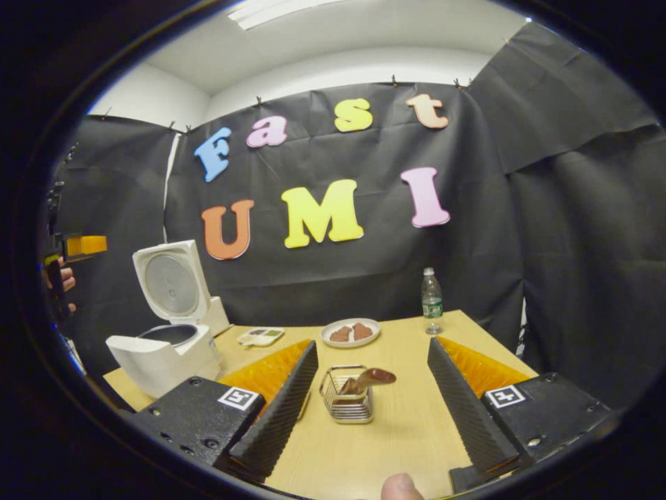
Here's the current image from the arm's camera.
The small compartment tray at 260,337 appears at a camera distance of 77.9 centimeters.
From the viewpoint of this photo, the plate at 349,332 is 73.8 centimeters away.
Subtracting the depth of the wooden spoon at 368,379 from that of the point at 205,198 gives 80.9 centimeters.
